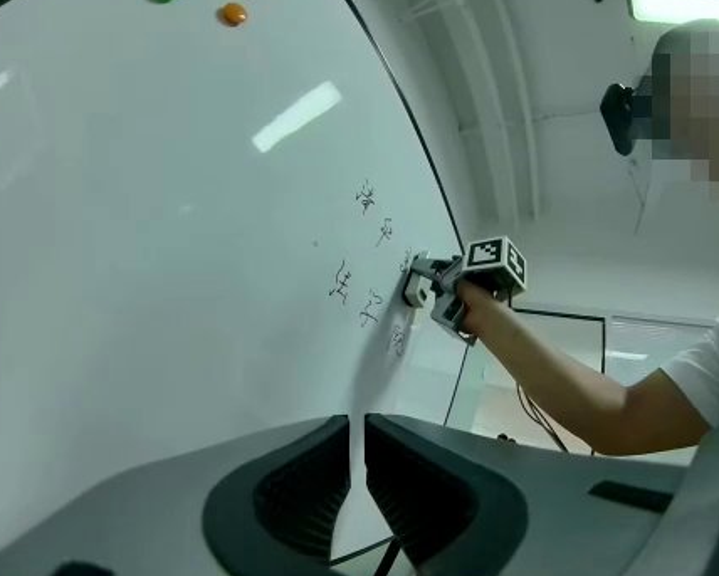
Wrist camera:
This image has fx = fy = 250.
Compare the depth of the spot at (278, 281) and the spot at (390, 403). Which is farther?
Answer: The more distant is the spot at (390, 403).
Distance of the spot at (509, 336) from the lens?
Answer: The spot at (509, 336) sits about 320 millimetres away.
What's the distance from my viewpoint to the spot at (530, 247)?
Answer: That's 2254 millimetres.
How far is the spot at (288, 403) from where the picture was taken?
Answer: Its depth is about 279 millimetres.
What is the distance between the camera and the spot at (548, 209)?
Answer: Its depth is about 2289 millimetres.
